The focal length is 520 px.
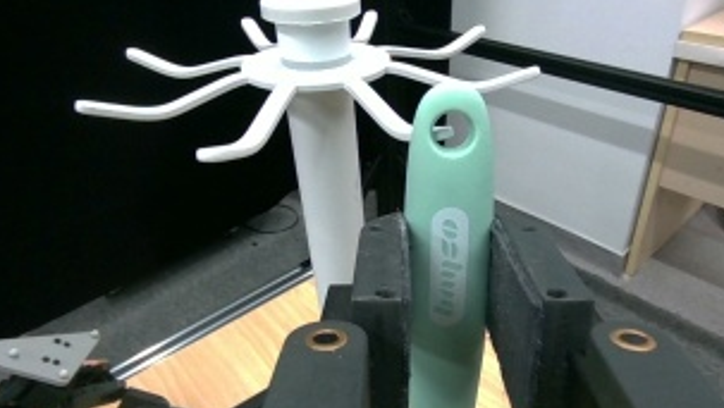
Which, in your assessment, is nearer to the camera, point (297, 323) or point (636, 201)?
point (297, 323)

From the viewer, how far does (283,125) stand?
6.109 ft

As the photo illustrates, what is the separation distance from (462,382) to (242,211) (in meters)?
1.822

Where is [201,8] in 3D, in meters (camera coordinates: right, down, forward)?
(-0.445, -0.549, 1.515)

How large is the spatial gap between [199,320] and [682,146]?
1470 millimetres

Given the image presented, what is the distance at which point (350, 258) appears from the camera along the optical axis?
0.546 feet

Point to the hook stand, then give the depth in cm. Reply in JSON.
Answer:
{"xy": [316, 91], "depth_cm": 13.6}

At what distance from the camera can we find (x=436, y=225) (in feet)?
0.320

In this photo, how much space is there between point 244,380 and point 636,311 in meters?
1.248

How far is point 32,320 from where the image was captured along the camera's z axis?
1539 mm

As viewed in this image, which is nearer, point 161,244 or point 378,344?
point 378,344

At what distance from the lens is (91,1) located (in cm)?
133.5

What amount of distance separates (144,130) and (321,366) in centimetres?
162.2

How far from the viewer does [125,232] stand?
64.00 inches

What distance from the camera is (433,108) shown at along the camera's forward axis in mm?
93

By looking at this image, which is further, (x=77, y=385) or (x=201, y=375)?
(x=201, y=375)

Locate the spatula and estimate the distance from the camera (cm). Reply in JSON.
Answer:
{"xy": [448, 285], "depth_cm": 10.4}

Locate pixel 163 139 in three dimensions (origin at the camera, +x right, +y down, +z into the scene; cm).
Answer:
(-58.2, -18.9, 159.3)

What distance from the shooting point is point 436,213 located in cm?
9.7
